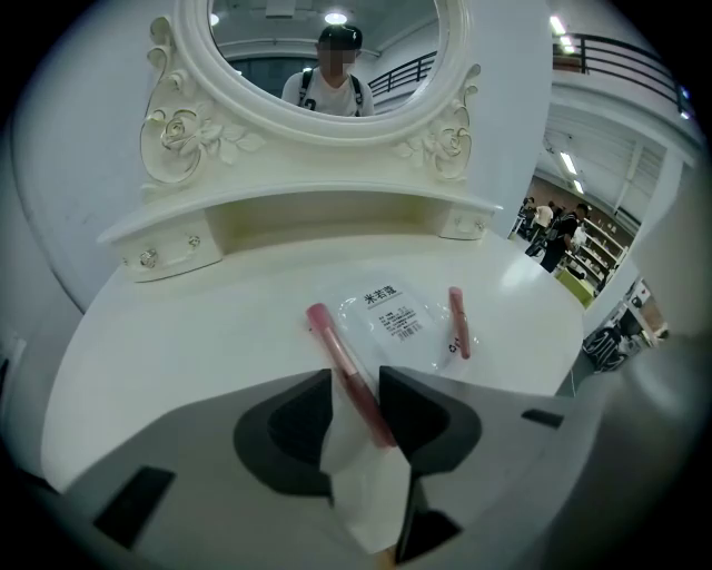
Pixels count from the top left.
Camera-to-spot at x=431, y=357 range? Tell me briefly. Depth: 4.8 inches.
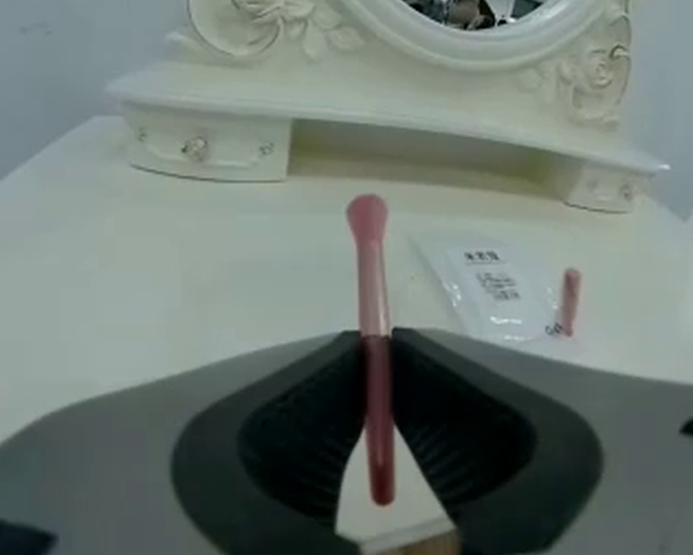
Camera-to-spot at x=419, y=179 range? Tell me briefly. Depth: 15.7 inches.
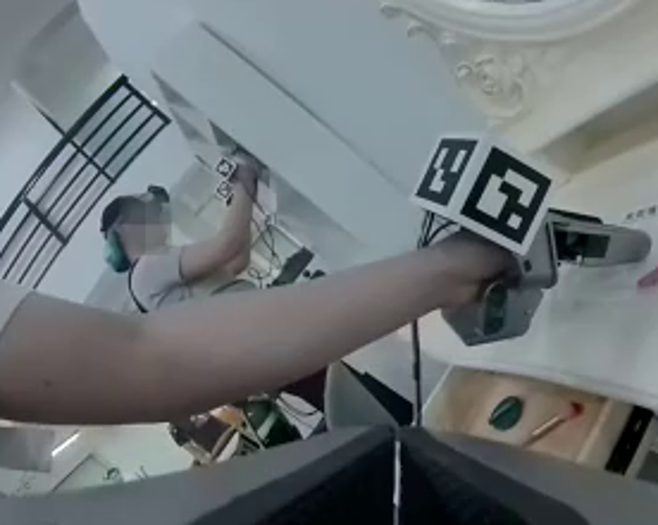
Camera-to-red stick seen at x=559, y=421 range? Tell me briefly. Depth: 14.7 inches.
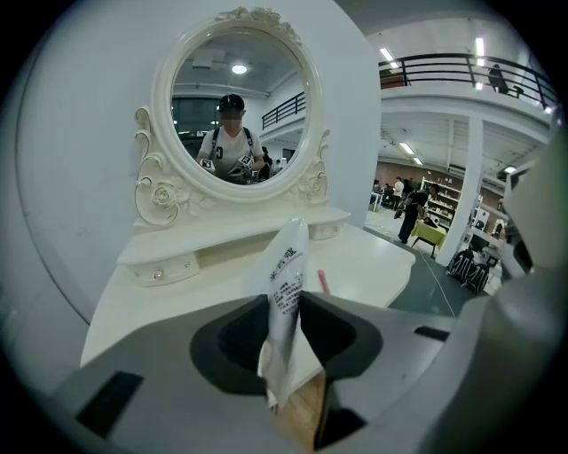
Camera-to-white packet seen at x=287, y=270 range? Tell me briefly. Depth: 4.3 inches.
